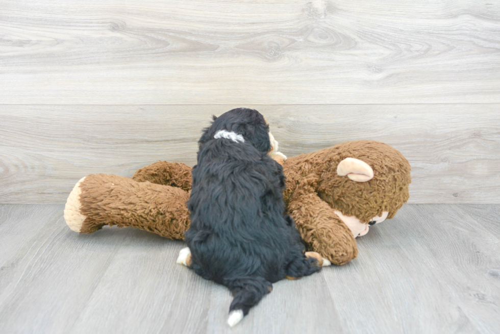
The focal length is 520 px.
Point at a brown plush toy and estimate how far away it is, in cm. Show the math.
Pixel: (309, 197)
Edge pixels: (67, 204), (406, 189)
Size in the image = sqrt((406 - 67)^2 + (204 - 189)^2) = 339 px
Physical size ≈ 59.8 cm
Distance = focal length * physical size / size in the image = 520 * 59.8 / 339 = 91.7 cm
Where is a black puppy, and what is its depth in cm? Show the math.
Pixel: (242, 213)
Edge pixels: (228, 111), (248, 311)
Size in the image = sqrt((248 - 228)^2 + (311 - 111)^2) = 201 px
Physical size ≈ 31.0 cm
Distance = focal length * physical size / size in the image = 520 * 31.0 / 201 = 80.2 cm
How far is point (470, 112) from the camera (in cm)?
108.4
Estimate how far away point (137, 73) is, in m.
1.045
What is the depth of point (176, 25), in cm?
102.8
